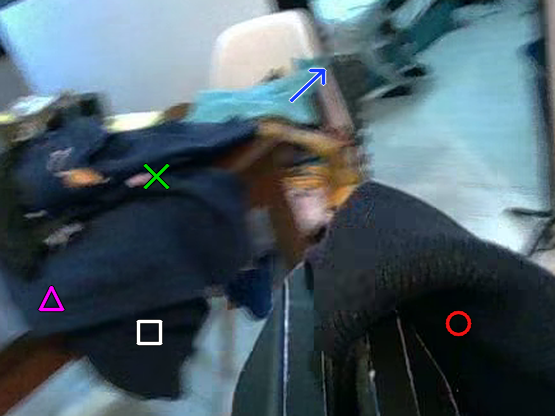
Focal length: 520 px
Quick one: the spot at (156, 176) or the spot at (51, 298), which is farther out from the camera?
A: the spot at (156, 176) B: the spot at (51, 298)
A
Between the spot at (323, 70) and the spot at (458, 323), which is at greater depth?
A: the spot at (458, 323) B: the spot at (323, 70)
B
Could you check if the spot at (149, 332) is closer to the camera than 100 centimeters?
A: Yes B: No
A
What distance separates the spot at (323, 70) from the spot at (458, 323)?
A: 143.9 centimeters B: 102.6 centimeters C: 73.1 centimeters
B
